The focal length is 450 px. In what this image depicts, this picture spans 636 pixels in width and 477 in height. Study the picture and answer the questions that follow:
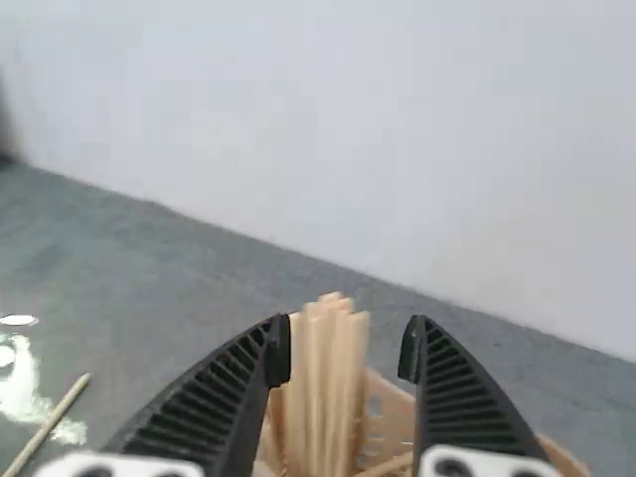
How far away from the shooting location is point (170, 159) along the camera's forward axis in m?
0.54

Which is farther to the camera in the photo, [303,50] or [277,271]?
[277,271]

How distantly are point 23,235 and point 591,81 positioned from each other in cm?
54.6

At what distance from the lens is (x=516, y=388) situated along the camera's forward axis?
41.7 centimetres

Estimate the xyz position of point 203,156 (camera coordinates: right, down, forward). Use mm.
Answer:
(-144, -96, 520)

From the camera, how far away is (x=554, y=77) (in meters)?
0.37

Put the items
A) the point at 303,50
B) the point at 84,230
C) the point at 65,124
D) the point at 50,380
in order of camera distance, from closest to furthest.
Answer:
the point at 50,380
the point at 303,50
the point at 84,230
the point at 65,124

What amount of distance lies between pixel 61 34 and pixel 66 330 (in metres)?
0.32

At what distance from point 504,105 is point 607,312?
255mm

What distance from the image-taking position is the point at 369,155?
455 millimetres

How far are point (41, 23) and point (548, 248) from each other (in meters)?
0.58

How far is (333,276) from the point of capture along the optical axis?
0.49 meters

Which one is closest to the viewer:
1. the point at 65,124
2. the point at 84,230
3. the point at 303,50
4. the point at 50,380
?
the point at 50,380

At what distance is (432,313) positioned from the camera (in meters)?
0.47

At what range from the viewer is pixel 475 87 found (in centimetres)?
38.8

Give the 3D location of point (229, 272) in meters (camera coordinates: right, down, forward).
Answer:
(-0.103, 0.035, 0.468)

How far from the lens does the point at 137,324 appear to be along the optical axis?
401 mm

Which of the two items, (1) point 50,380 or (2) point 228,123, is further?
(2) point 228,123

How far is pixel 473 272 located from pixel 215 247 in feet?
0.94

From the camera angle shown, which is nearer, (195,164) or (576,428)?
(576,428)

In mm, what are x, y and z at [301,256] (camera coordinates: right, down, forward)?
(-30, 20, 505)

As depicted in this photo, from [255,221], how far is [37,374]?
10.87 inches

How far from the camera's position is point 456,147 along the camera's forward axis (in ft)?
1.39
